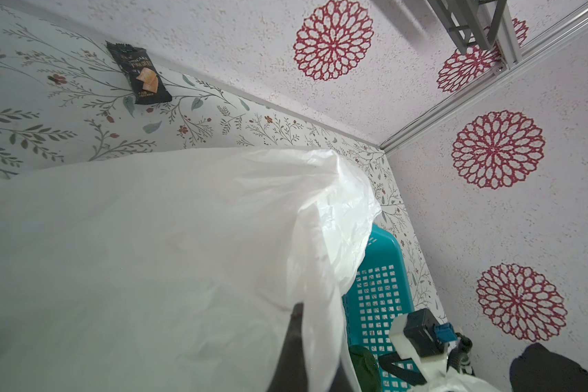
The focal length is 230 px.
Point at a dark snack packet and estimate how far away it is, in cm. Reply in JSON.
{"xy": [132, 58], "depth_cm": 32.8}
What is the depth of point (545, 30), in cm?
58.5
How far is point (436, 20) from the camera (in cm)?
50.3
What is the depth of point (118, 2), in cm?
34.0
